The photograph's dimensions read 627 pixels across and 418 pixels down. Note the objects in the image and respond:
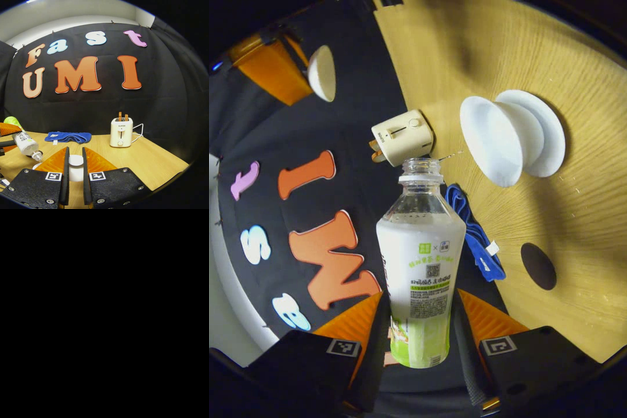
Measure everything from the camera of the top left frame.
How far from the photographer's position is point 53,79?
654mm

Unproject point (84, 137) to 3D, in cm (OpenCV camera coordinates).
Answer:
(-12.1, 24.1, 55.1)

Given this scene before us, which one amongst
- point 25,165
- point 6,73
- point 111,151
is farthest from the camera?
point 6,73

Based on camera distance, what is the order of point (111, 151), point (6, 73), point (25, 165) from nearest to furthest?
point (25, 165), point (111, 151), point (6, 73)

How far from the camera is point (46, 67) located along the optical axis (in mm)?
661

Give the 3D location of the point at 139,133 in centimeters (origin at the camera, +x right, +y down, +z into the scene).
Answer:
(28.0, 23.4, 63.0)

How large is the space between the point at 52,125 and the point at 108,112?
0.48 metres

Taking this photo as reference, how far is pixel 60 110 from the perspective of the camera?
2.156ft

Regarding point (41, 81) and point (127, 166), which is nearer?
point (127, 166)

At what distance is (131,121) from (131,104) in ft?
0.65

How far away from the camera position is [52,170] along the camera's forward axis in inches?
2.51

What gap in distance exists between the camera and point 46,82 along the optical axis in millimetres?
653

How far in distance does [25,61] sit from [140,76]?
4.039 ft

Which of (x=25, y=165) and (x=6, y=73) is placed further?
(x=6, y=73)

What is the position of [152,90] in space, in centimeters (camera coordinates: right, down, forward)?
(36.6, -11.4, 61.7)

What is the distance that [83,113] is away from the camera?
2.170 ft

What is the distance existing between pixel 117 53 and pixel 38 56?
0.80 meters

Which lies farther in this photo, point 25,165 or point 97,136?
point 97,136

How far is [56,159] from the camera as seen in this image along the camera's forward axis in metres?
0.09

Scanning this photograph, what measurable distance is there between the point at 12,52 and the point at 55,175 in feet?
5.79

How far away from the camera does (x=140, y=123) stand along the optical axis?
655 mm

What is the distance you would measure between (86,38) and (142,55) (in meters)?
0.54

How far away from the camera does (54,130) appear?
664mm
